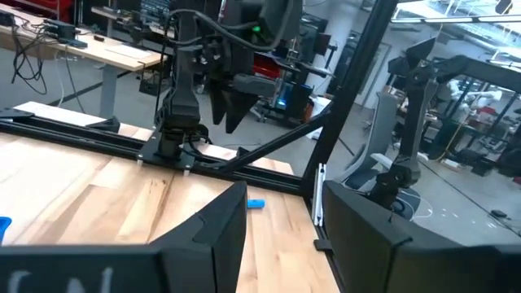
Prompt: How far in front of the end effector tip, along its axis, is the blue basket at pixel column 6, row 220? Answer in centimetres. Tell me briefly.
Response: 17.1 cm along the approach axis.

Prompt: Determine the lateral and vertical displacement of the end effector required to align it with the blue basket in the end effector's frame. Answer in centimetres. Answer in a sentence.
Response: The offset is 32.2 cm left and 13.4 cm down.

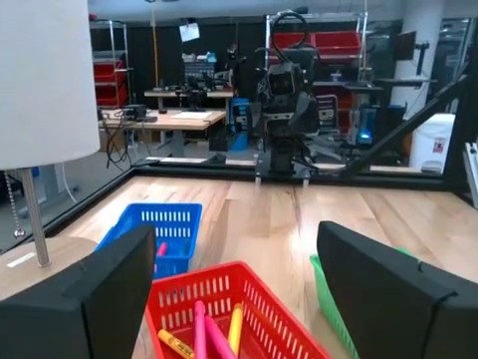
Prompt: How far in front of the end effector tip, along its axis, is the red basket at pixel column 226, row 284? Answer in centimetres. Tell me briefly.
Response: 18.5 cm along the approach axis.

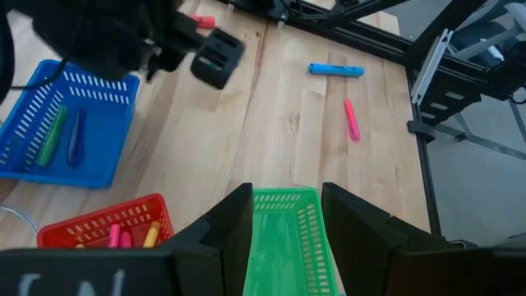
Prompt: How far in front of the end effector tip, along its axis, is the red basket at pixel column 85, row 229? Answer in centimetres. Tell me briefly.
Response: 13.3 cm along the approach axis.

